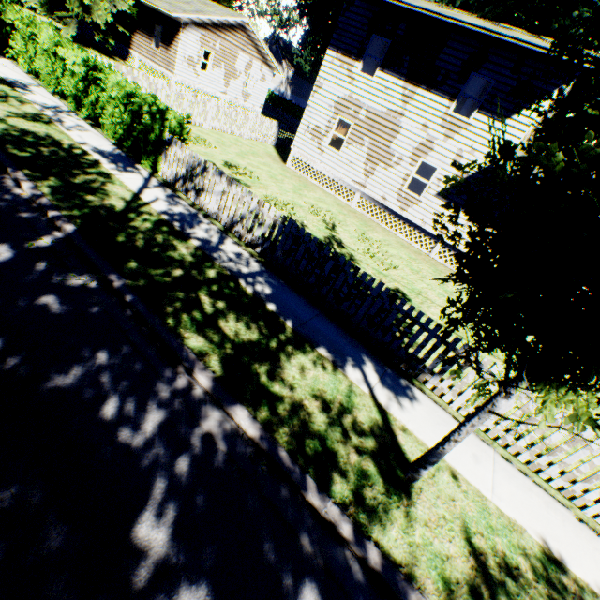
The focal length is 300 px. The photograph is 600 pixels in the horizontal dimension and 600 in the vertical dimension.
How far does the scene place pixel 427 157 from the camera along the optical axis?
13.9 meters

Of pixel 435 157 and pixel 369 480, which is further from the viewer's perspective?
pixel 435 157

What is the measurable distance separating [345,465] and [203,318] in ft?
10.0

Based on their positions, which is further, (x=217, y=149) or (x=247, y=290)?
(x=217, y=149)

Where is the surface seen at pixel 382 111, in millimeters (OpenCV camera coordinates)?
(4008, -9126, 14492)

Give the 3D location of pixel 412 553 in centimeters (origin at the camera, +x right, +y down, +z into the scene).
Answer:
(126, 285, 337)

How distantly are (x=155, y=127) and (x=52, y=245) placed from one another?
5.03m

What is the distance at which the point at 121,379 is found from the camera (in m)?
3.71

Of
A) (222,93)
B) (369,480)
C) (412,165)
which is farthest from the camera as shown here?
(222,93)

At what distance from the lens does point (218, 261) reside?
6555 mm

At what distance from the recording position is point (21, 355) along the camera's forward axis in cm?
345

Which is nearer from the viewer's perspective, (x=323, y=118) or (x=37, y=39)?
(x=37, y=39)

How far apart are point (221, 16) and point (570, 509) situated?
1242 inches

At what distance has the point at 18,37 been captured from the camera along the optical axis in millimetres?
11250

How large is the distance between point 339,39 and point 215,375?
17721mm

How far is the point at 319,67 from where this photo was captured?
195ft

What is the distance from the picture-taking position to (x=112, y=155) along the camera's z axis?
8.75 m

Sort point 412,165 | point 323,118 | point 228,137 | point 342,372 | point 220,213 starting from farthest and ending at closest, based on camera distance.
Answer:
point 228,137 > point 323,118 > point 412,165 > point 220,213 > point 342,372

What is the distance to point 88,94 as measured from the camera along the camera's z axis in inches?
384

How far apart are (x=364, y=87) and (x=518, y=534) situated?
679 inches

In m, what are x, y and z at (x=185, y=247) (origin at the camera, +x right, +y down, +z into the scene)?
(-2.46, -1.14, 6.44)

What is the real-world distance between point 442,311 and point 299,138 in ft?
56.2

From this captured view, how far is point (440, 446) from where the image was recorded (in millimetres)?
3764
